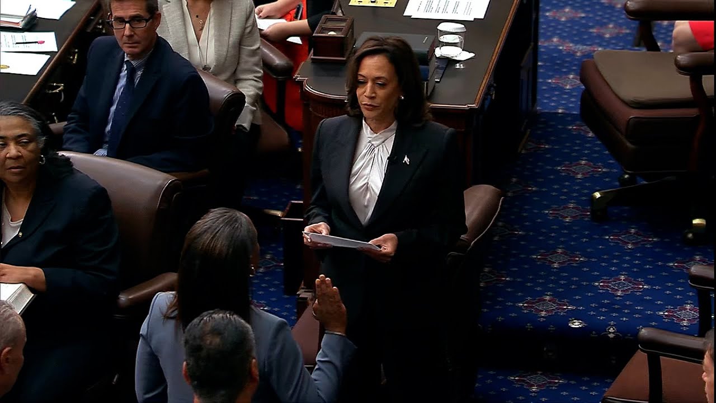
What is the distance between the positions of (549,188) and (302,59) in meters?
1.34

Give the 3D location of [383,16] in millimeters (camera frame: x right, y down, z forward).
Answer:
(110, -798, 10031)

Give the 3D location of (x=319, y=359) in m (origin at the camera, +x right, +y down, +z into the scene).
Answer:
(-0.09, 0.37, 5.45)

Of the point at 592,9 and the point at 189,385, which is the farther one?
the point at 592,9

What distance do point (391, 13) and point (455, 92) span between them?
1.75 metres

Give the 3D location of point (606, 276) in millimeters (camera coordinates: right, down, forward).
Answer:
(972, 293, 9109)

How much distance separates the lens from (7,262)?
6.84 m

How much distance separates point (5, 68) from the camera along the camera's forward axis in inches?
383

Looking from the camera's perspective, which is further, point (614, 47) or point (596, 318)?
point (614, 47)

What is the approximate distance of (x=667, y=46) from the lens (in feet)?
47.3

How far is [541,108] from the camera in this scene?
12.4 m

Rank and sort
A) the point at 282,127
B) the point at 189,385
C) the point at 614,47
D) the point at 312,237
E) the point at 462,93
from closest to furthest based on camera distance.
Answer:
the point at 189,385 → the point at 312,237 → the point at 462,93 → the point at 282,127 → the point at 614,47

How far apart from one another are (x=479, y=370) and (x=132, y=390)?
1645 mm

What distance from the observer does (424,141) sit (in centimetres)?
650

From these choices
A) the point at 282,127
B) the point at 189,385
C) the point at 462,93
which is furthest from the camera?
the point at 282,127

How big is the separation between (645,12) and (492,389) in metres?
2.68

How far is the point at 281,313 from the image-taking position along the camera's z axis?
901 centimetres

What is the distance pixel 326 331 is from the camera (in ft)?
18.2

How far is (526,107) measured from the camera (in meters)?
11.6

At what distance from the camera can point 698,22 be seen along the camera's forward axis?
34.5 feet

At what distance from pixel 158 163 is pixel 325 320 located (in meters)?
2.92

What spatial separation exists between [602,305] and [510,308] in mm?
345

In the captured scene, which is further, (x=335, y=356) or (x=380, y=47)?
(x=380, y=47)
